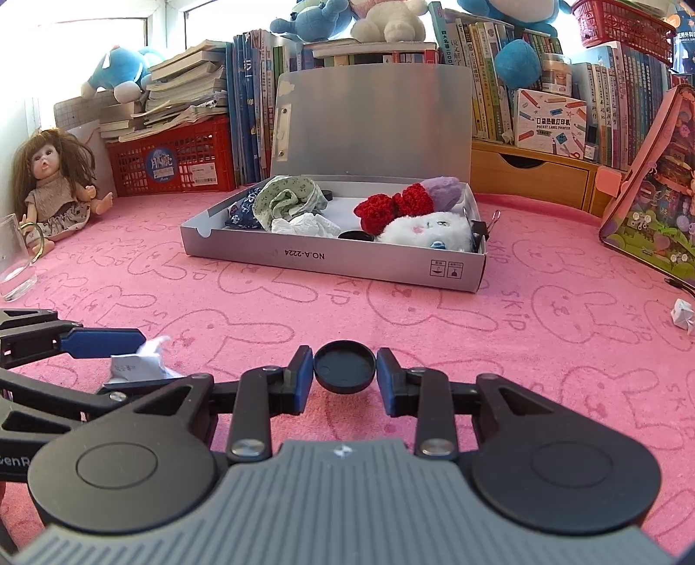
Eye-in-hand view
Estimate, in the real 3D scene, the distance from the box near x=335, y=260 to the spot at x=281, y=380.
17.8 cm.
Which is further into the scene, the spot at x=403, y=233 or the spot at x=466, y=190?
The spot at x=466, y=190.
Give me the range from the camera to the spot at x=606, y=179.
31.6 cm.
